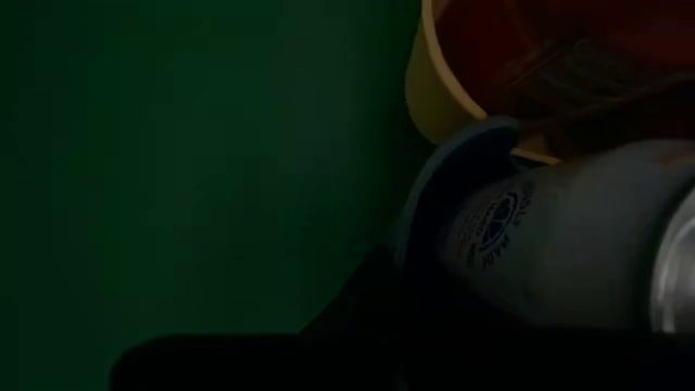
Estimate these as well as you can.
Prompt: Which one is more in the foreground, the spot at (x=505, y=237) or the spot at (x=64, y=120)?
Response: spot at (x=505, y=237)

Prompt: Can you tell how far the spot at (x=171, y=292) is from the camera, in millimetres?
Response: 162

Prompt: what depth is the spot at (x=150, y=286) at
(in millimetres)
Response: 161

Prompt: For this image, determine the depth of the spot at (x=336, y=118). (in millimetres)
Response: 176

Prompt: How far into the scene is the spot at (x=310, y=188), counting from the camera, in millimetres?
Response: 172

Prompt: How far away does the spot at (x=319, y=259) sit from the point where this was shot, in millimetres?
Response: 170

